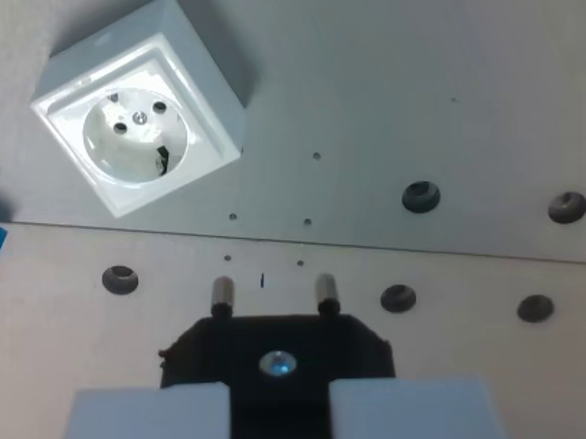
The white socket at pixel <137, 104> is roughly 7.0 cm across.
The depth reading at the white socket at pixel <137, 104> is 35.1 cm.
